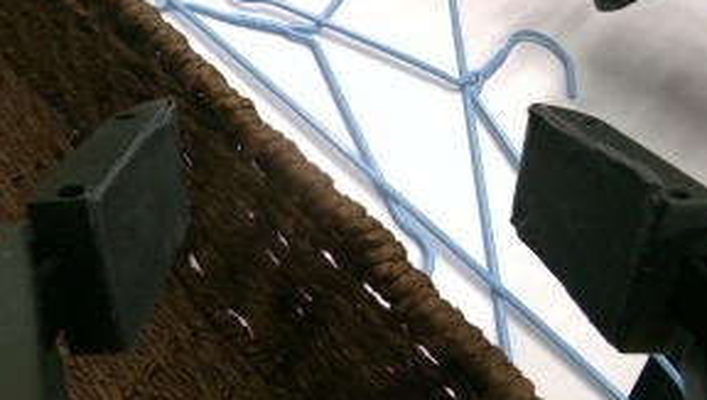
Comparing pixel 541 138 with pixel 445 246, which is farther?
pixel 445 246

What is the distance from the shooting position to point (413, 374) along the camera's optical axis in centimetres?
13.0

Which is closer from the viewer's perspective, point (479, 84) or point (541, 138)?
point (541, 138)

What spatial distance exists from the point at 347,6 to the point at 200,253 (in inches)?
8.40

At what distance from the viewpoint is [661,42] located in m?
0.433

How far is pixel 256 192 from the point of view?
0.138m

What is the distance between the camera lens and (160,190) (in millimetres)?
96

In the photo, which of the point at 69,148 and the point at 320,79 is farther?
the point at 320,79

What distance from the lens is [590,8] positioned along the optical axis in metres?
0.429

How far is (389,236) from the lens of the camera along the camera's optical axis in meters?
0.118

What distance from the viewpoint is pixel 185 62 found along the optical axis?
13.1 cm

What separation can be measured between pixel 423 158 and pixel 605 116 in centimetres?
15.1

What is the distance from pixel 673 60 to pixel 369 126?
279 millimetres

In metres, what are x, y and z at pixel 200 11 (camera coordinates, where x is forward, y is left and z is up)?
(0.305, 0.090, 0.111)

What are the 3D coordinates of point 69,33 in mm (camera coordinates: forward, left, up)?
(170, 94, 56)

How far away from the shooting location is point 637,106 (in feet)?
1.249

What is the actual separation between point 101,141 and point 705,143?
1.349 feet

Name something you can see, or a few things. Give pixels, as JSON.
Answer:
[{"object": "hangers", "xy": [465, 77]}]
